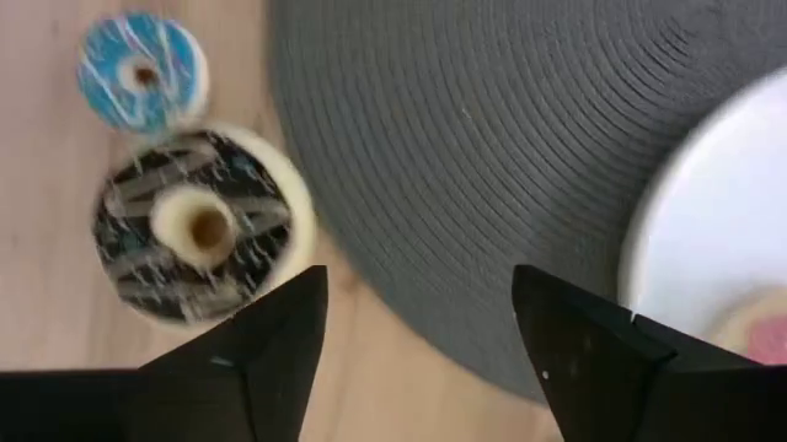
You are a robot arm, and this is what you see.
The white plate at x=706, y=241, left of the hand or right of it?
Right.
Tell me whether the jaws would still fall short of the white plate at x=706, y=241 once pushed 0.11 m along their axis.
No.
